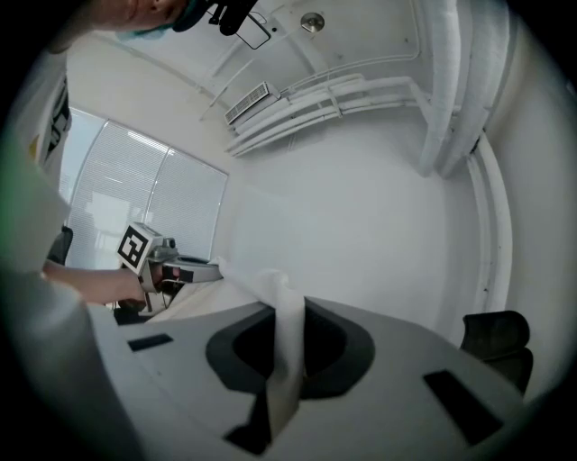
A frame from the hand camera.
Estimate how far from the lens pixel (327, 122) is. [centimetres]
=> roughly 164.4 cm
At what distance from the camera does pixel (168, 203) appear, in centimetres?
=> roughly 156.1 cm
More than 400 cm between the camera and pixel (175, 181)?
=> no
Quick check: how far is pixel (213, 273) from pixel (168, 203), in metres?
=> roughly 2.185 m
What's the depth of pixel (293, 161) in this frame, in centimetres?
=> roughly 184.3 cm
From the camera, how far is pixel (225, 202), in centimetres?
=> roughly 231.2 cm
